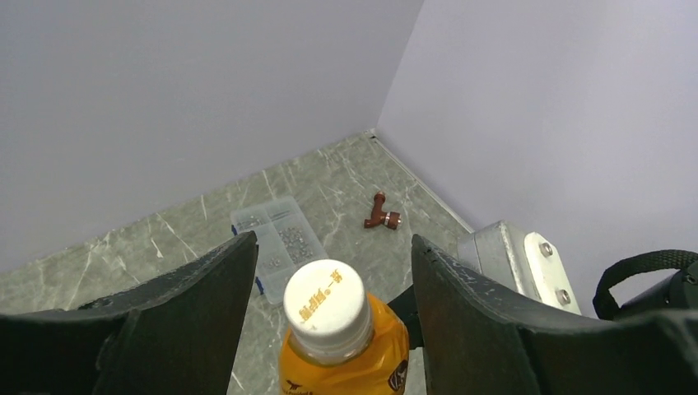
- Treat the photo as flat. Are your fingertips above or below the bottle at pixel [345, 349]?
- Above.
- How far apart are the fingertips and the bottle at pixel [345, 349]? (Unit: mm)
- 42 mm.
